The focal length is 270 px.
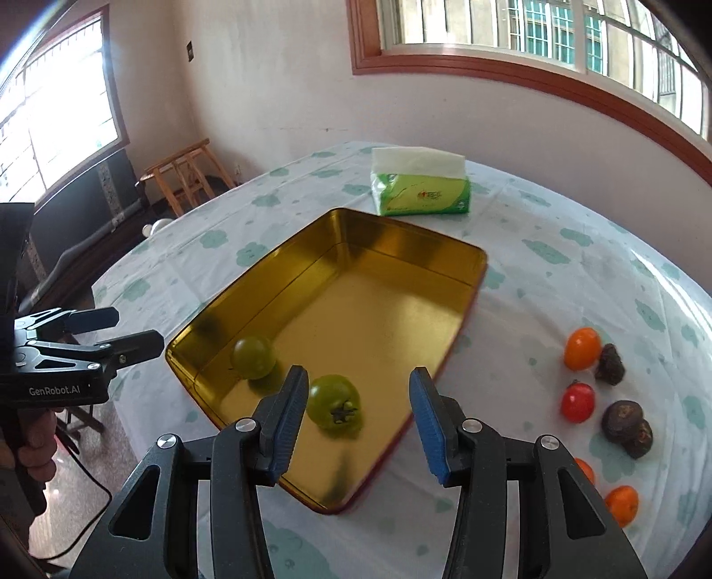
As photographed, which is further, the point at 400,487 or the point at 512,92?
the point at 512,92

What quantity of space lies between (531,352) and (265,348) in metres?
0.221

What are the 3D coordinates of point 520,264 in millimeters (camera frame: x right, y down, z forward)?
(193, -44, 280)

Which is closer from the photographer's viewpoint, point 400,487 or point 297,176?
point 400,487

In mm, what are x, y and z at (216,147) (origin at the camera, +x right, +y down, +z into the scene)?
(-1206, -1330, 1865)

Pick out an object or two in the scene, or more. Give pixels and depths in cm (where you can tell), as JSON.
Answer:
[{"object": "bench", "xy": [80, 215]}, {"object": "oval orange tomato", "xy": [582, 348], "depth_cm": 16.5}, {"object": "glossy red tomato", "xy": [577, 402], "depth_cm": 14.3}, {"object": "green tissue pack", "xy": [421, 189], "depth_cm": 33.4}, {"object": "red outer wall", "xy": [387, 461]}]

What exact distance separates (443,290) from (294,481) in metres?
0.213

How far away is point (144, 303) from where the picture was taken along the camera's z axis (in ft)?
0.943

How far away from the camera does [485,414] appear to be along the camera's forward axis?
0.566ft

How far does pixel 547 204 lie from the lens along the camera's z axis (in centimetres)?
38.5

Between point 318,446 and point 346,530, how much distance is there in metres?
0.063

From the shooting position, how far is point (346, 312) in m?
0.251

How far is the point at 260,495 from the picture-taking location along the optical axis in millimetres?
144

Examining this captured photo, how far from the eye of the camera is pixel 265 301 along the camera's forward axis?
26.1 centimetres

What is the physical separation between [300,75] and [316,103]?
0.179m

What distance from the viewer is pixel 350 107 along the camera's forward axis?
876 millimetres

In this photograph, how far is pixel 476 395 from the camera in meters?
0.185

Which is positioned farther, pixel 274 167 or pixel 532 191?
pixel 274 167
